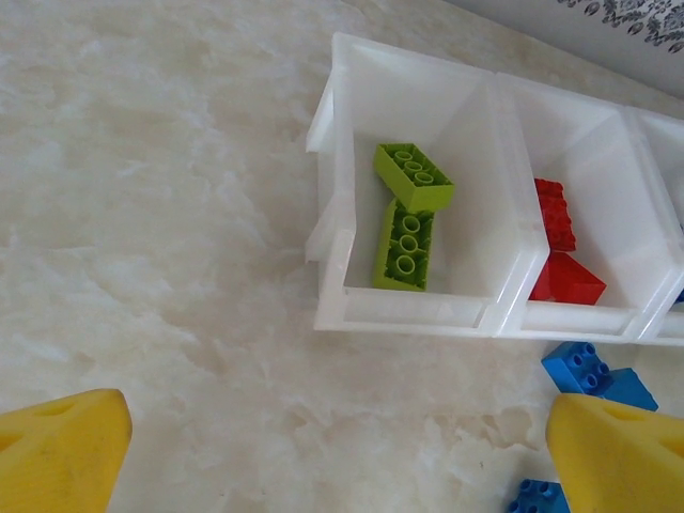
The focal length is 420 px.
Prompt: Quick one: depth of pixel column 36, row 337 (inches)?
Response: 9 inches

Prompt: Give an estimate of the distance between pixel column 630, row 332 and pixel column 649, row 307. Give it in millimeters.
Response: 23 millimeters

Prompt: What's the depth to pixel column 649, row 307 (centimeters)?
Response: 29 centimeters

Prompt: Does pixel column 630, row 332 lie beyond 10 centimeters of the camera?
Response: yep

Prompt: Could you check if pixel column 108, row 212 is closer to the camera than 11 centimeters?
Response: nope

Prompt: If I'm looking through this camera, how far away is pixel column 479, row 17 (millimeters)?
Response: 460 millimeters

